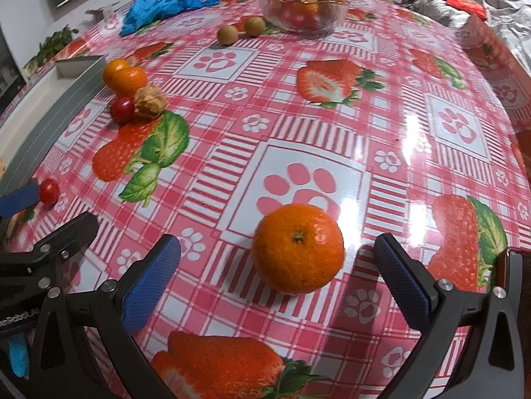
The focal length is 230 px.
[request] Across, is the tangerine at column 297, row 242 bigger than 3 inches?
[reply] No
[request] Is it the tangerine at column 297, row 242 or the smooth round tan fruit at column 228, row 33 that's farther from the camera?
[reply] The smooth round tan fruit
